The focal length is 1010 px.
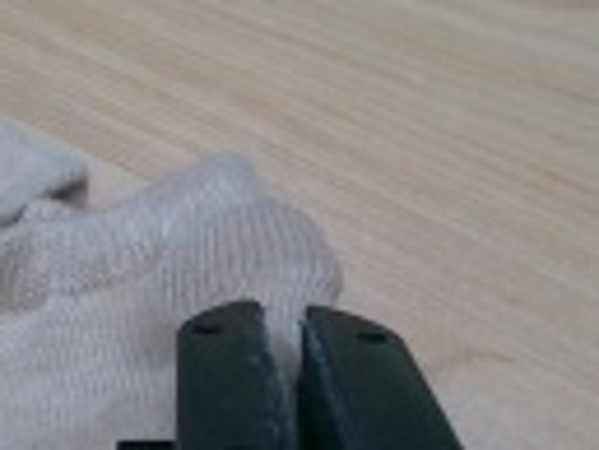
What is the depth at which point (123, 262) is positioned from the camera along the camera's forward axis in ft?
0.404

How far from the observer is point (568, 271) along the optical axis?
6.78 inches

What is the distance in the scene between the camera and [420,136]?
0.628 feet

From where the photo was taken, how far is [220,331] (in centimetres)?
10.0

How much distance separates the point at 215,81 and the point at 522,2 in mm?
66

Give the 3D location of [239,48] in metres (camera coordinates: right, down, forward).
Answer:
(-0.012, -0.034, 0.206)

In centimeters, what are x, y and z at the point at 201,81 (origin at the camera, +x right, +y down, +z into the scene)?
(-1.9, -2.7, 19.9)

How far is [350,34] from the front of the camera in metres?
0.210

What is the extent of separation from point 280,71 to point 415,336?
6.5 cm

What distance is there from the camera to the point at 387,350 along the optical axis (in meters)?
0.096

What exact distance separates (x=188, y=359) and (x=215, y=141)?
9.8cm

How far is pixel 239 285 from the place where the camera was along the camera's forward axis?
0.380 feet

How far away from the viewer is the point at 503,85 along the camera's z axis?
201 millimetres

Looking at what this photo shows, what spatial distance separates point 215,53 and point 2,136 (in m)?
0.055

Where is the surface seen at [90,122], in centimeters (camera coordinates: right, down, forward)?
(-3.9, -1.9, 19.0)

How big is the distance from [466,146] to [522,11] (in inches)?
1.61

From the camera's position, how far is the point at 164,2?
214 mm
